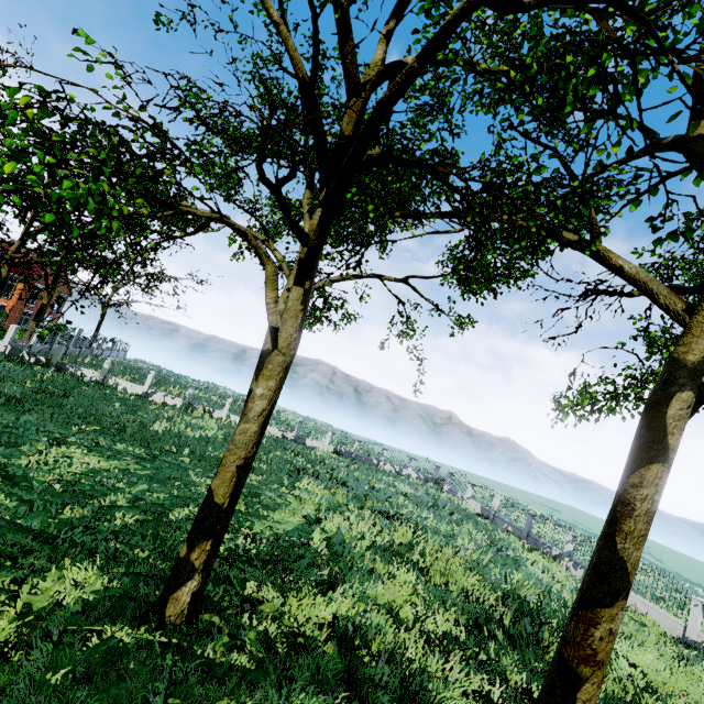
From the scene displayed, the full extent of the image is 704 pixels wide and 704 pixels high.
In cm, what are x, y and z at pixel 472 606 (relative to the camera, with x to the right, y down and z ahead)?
(419, 885, 1223)

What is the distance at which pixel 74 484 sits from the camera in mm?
11023

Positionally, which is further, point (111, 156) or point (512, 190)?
point (512, 190)

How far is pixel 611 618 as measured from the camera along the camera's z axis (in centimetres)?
718

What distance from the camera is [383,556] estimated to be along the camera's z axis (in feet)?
44.5

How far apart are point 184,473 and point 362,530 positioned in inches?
318

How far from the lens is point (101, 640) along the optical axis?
240 inches

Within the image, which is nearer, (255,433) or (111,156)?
(111,156)

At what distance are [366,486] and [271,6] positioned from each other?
23732 millimetres

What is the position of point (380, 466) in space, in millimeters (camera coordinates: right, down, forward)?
(2694, 11042, 33812)

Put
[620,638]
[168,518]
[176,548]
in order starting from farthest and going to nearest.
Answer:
[620,638], [168,518], [176,548]

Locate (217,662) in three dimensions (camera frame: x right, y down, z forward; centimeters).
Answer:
(-248, 571, 647)

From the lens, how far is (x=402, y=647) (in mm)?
8539

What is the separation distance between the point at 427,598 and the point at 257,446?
823 centimetres

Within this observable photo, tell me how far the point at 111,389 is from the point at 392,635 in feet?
84.8

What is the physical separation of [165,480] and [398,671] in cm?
1067

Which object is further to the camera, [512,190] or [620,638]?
[620,638]

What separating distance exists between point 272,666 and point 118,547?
16.0ft

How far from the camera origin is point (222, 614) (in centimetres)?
767

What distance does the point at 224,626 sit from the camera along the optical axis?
292 inches

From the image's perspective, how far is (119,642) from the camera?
6.16 metres

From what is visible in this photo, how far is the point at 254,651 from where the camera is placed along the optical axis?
7.03m

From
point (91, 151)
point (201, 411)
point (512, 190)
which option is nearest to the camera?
point (91, 151)
